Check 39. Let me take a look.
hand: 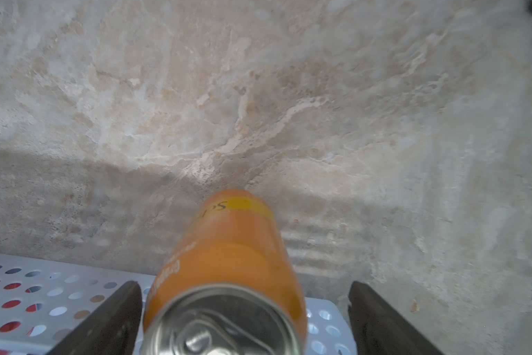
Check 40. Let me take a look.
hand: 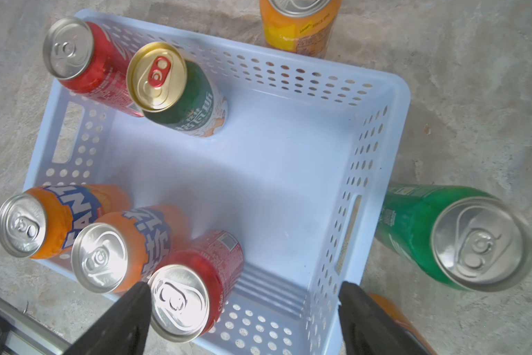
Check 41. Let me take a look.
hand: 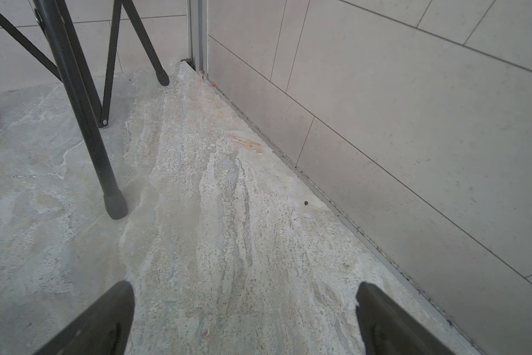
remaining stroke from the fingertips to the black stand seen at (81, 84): 12.5 cm
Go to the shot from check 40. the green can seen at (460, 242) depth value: 14.8 cm
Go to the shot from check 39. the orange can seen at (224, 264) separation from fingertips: 2.1 cm
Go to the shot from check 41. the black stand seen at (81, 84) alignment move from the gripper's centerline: left: 13.0 cm, then up: 5.5 cm
